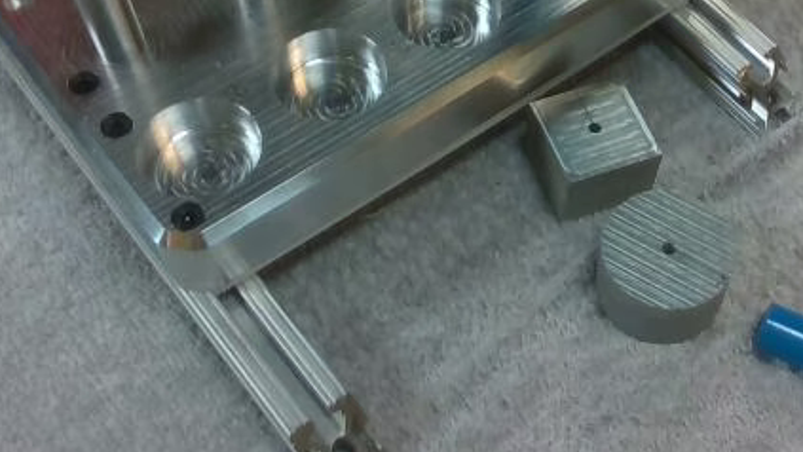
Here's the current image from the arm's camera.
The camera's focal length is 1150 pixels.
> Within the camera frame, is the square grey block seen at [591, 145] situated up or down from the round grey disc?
up
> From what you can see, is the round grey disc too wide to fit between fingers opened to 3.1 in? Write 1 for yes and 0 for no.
0
